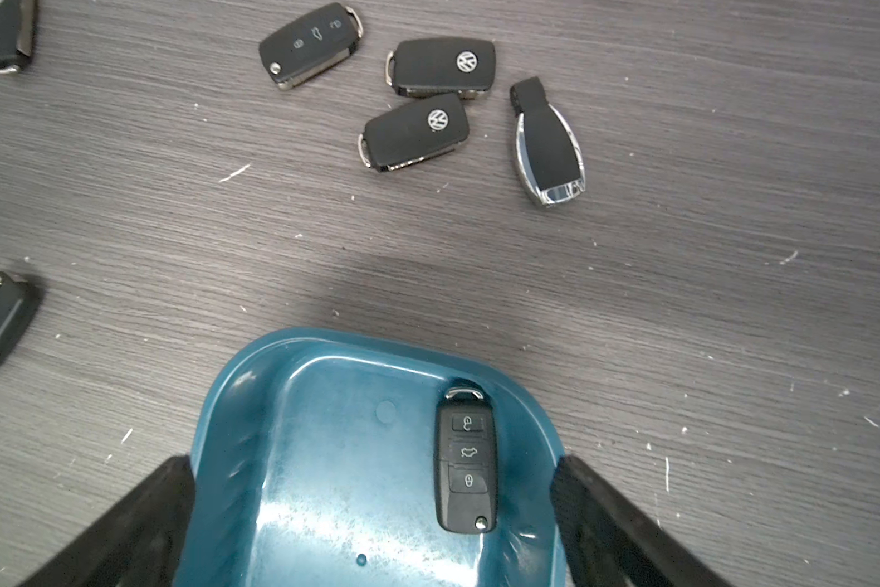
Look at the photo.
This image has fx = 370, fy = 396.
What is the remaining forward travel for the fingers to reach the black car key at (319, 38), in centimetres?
21.6 centimeters

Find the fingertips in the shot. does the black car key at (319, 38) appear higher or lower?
higher

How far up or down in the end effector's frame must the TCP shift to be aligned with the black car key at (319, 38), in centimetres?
up 9.9 centimeters

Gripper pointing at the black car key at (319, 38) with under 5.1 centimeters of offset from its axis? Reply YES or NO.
NO

